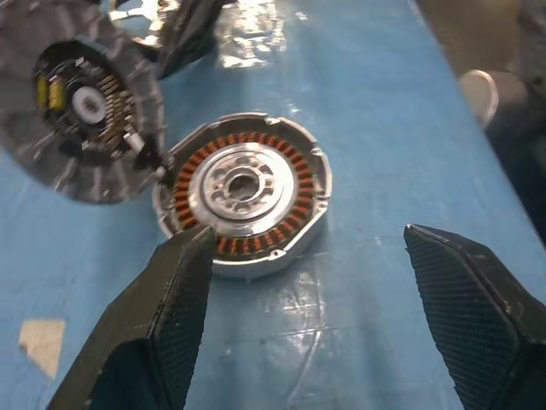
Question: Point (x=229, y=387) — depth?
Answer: 161mm

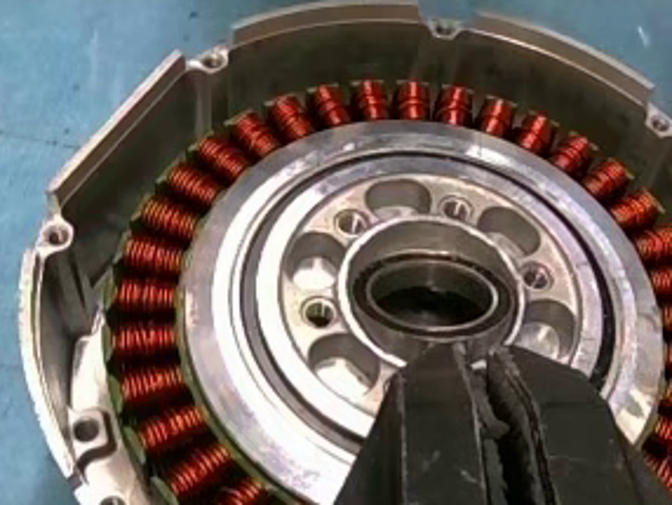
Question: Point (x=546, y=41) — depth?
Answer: 129mm

